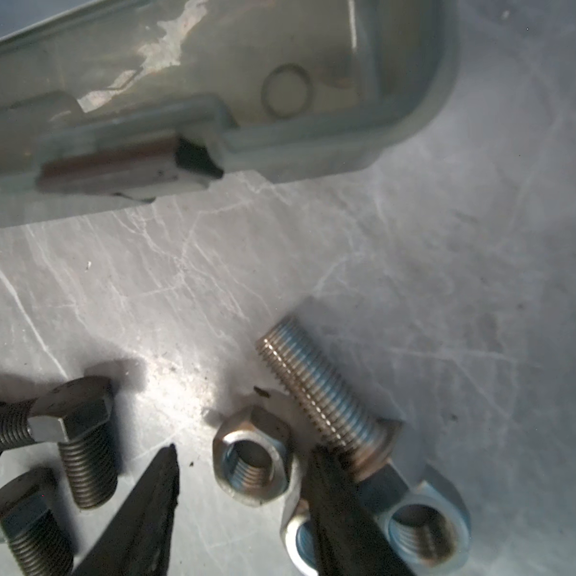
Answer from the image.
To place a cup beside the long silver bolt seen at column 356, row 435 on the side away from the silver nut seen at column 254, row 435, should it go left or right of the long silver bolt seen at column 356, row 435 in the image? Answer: Right.
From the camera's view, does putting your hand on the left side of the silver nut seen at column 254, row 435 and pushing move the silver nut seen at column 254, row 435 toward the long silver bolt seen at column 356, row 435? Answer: Yes.
